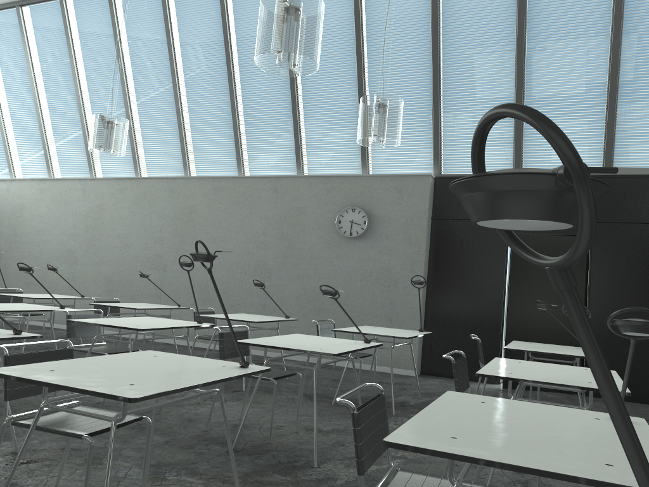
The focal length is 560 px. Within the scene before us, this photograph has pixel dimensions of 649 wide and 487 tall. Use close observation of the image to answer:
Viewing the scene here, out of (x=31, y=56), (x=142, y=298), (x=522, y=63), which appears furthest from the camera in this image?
(x=31, y=56)

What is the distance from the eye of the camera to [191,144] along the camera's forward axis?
8.69 meters

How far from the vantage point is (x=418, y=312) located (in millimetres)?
6968

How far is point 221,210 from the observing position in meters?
8.29

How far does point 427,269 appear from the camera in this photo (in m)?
7.18

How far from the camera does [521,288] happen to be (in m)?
6.55

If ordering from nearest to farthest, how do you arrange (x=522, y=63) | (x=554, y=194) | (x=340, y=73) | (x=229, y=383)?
(x=554, y=194), (x=229, y=383), (x=522, y=63), (x=340, y=73)

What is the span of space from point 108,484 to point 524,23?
647cm

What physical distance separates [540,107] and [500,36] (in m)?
0.97

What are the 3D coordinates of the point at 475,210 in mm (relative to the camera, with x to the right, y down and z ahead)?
(116, -26, 435)

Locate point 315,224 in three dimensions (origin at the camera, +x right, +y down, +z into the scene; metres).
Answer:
(-0.13, -0.25, 7.65)

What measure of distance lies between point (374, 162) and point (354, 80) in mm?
1111

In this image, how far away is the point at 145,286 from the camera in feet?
28.5

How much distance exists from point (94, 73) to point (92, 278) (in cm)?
333

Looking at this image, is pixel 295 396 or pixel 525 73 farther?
pixel 525 73

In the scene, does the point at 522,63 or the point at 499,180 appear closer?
the point at 499,180

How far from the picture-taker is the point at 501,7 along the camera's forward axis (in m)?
6.61

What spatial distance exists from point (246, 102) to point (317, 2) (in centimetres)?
525

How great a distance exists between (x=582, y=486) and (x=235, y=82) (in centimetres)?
675

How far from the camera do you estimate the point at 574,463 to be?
4.58ft

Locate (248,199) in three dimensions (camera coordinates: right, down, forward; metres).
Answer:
(-1.10, -0.64, 8.13)

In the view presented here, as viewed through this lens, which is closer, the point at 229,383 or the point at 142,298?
the point at 229,383

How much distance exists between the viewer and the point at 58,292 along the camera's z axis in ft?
30.8
